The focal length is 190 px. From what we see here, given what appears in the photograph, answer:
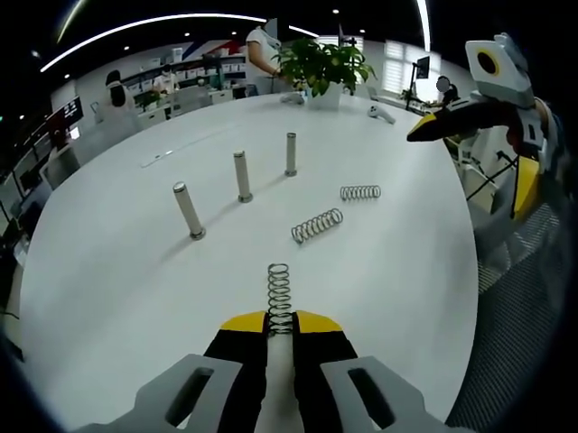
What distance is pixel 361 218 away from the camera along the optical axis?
0.193 metres

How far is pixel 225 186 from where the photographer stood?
240 mm

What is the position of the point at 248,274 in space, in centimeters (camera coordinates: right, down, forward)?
(-2.8, 3.9, 14.6)

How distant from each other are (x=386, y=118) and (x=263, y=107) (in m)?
0.515

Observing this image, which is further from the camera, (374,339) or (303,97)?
(303,97)

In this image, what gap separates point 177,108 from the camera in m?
1.992

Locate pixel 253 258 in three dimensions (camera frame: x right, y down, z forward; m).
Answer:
(-0.026, 0.028, 0.158)

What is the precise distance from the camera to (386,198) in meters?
0.222

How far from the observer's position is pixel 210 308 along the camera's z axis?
0.124m

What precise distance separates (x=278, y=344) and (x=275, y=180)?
0.638 ft

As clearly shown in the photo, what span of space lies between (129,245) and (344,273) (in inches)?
8.90

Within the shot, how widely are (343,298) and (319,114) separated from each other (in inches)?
25.74

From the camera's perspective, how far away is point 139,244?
0.544 feet

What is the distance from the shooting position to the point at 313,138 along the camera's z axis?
0.376 meters

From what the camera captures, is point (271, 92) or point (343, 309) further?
point (271, 92)

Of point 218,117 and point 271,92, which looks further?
point 271,92

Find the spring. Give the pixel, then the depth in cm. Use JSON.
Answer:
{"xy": [281, 289], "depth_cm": 13.8}

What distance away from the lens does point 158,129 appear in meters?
0.606
